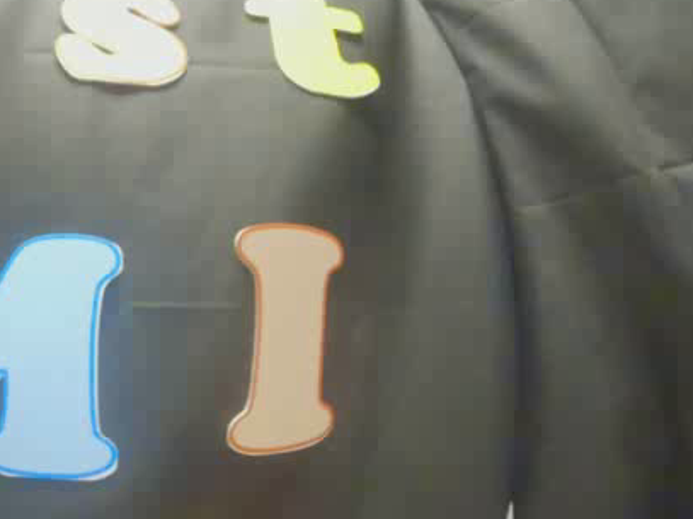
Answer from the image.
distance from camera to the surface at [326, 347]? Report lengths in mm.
Approximately 699 mm

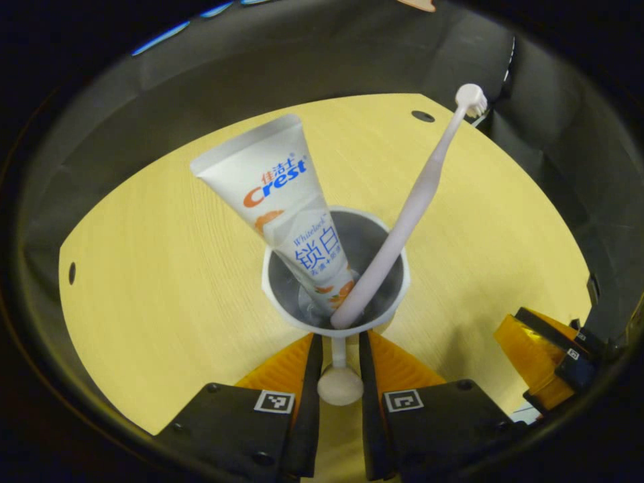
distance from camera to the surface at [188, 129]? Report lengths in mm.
Approximately 341 mm

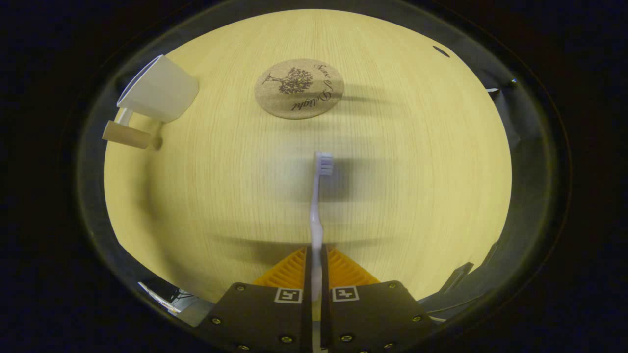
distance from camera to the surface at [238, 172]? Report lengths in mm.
Approximately 146 mm

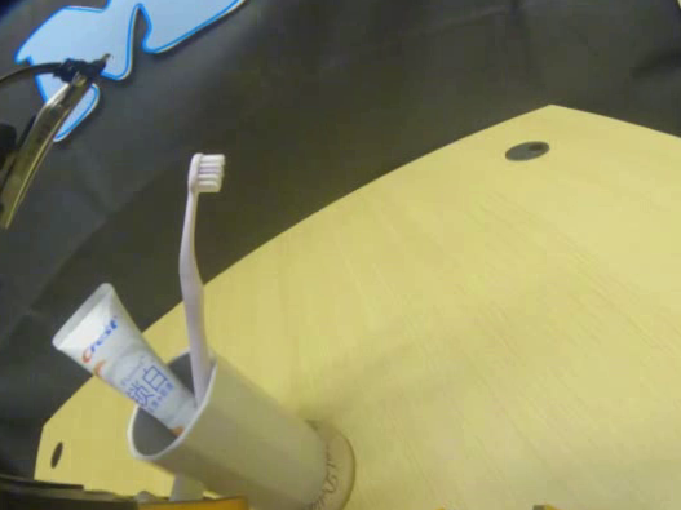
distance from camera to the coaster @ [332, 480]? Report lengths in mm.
Approximately 221 mm

